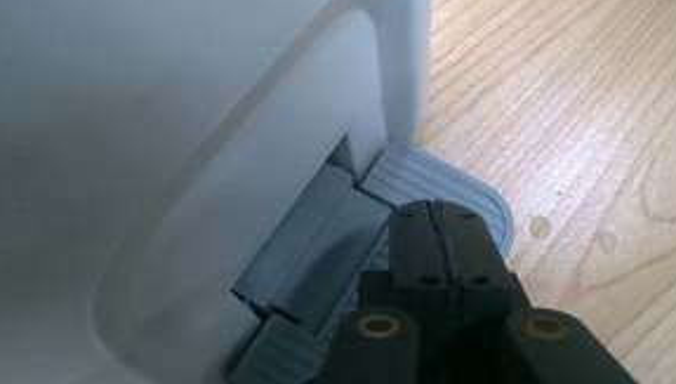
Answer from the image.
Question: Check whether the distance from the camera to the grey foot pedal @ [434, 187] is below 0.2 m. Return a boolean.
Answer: true

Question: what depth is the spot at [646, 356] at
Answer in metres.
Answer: 0.105 m

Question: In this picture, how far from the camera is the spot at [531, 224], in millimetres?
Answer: 124 mm

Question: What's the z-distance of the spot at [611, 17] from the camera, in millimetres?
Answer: 153 mm

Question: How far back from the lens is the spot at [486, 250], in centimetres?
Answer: 8.3 cm

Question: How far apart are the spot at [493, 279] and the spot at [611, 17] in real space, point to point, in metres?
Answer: 0.120 m

